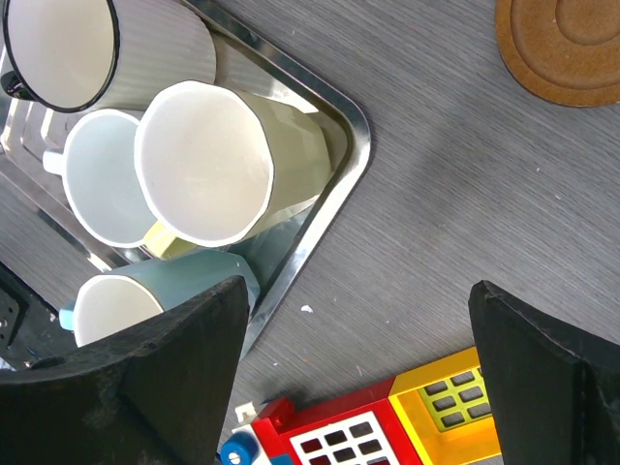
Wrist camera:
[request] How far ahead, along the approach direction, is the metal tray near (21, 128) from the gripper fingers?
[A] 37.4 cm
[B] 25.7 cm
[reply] B
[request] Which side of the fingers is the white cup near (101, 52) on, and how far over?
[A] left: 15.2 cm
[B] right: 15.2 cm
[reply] A
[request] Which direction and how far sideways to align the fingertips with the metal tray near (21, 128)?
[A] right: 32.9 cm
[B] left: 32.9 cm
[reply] B
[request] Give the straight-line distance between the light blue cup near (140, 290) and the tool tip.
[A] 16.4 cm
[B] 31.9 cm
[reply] A
